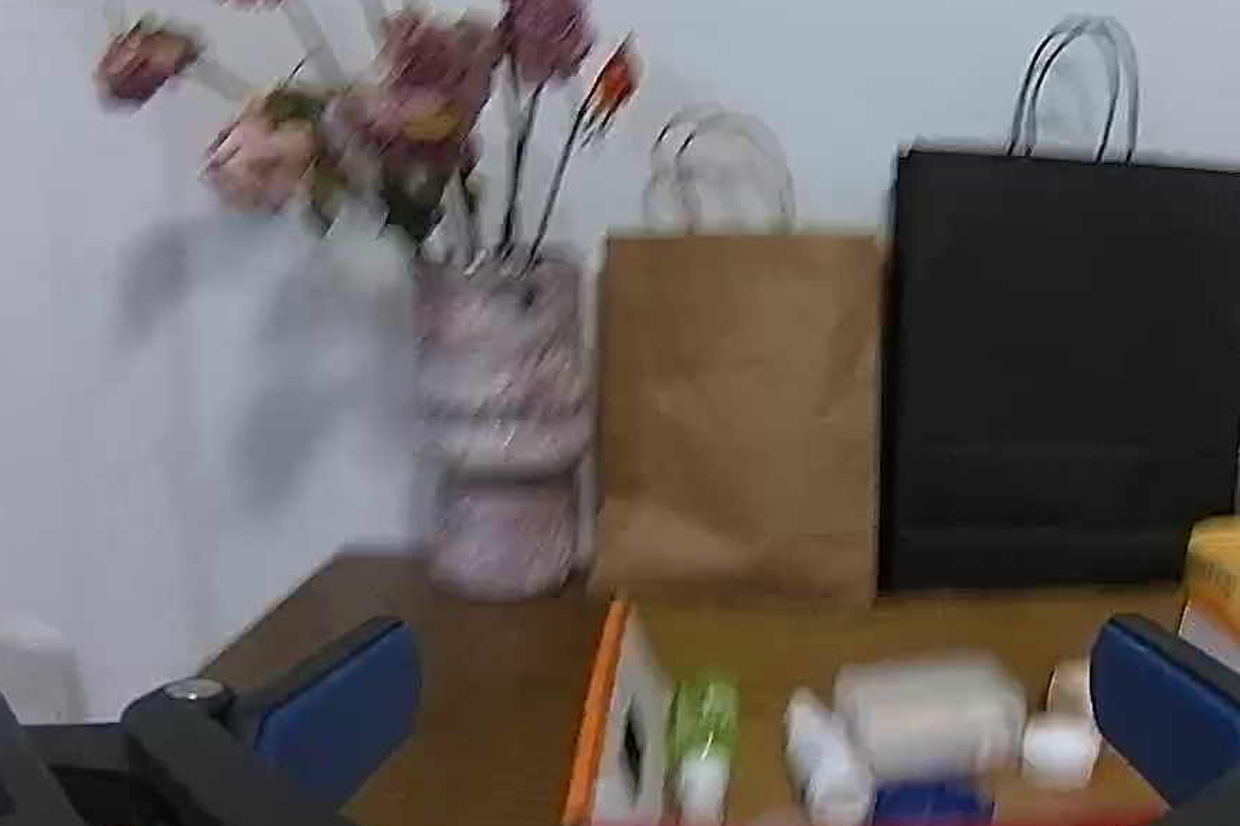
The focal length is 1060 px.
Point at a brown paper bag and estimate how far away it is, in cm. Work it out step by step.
Location: (736, 343)
Edges: (600, 412), (877, 419)
Size in pixels = sqrt((877 - 600)**2 + (419 - 412)**2) = 277 px
True size ~ 20.8 cm
Depth = focal length * true size / size in pixels = 1060 * 20.8 / 277 = 79.6 cm
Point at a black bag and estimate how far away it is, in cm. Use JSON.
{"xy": [1066, 305], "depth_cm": 70.9}
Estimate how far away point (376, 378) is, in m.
0.84
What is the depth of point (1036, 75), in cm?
78.8
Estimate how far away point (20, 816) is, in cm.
6.1
